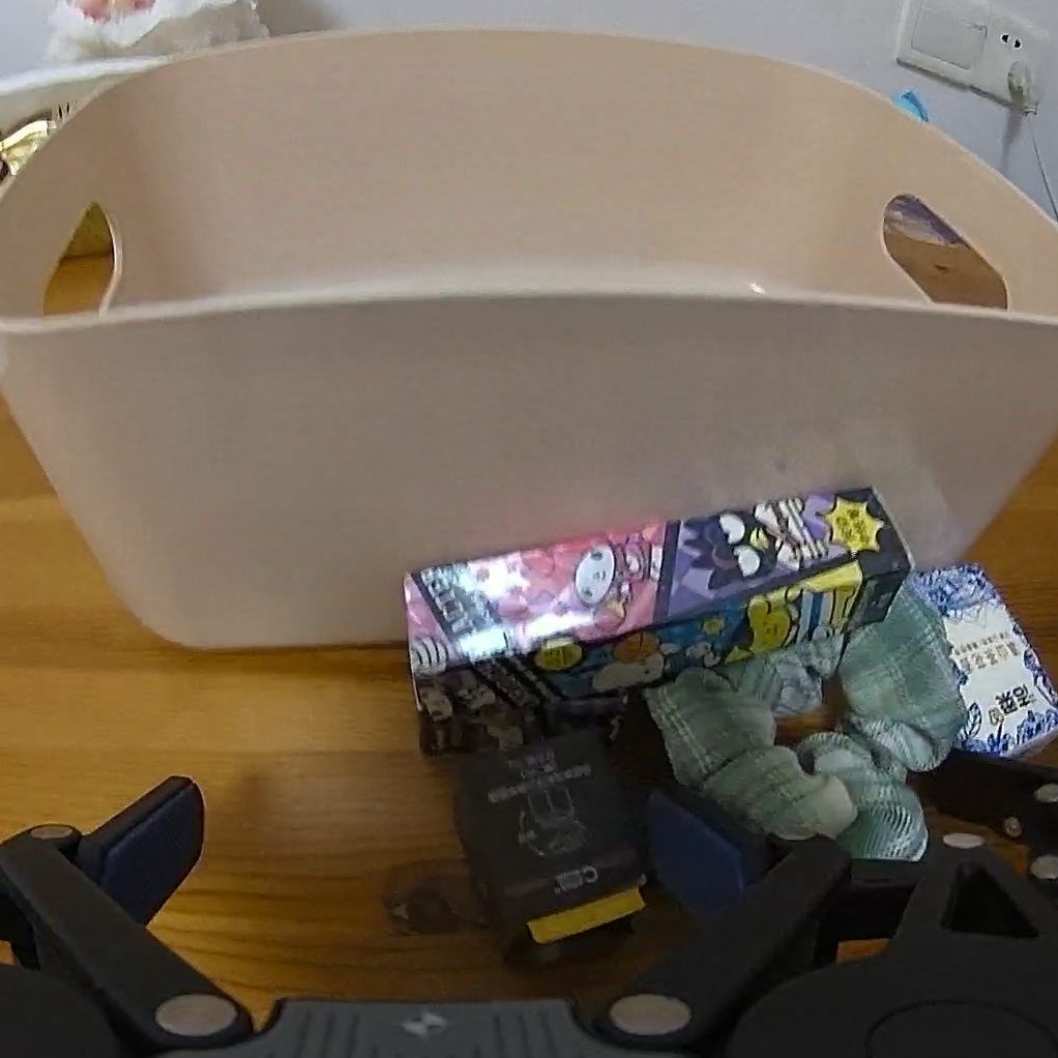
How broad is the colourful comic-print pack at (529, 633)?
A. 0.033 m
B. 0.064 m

A

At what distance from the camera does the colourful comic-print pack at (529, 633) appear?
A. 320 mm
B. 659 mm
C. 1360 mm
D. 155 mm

D

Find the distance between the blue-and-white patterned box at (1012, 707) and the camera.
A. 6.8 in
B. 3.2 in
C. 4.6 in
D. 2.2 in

A

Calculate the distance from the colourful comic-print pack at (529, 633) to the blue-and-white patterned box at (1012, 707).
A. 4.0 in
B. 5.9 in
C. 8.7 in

B

